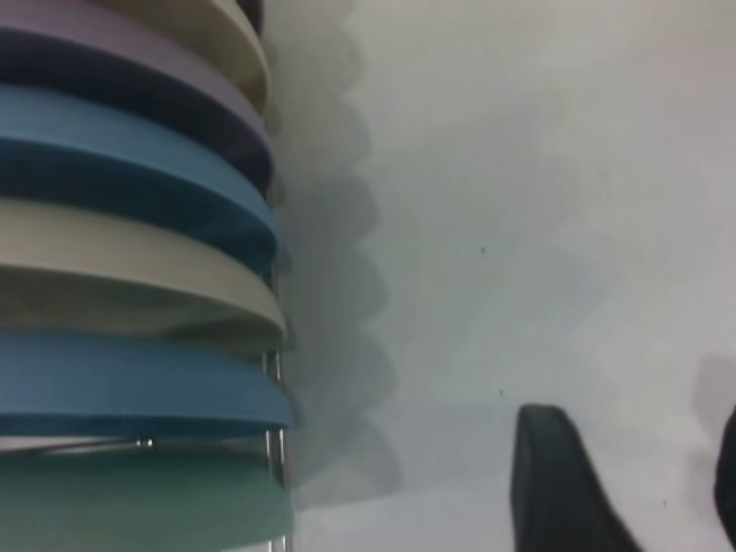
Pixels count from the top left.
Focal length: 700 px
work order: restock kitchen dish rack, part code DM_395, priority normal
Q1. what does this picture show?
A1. it shows a row of coloured plates or shallow dishes in a wire rack on a pale surface, with dark gripper fingers at the lower right.

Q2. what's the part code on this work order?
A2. the part code is DM_395.

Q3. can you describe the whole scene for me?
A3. along the left side, rounded dishes in blue, cream, purple and green are lined up in a thin metal wire rack. they cast a scalloped shadow onto a mostly empty whitish surface. dark, blurry gripper tips poke in at the bottom right.

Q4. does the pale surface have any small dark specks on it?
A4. yes, there are a few small dark specks on it.

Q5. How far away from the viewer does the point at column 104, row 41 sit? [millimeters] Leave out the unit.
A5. 221

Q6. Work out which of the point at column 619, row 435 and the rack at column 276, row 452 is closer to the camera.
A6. point at column 619, row 435

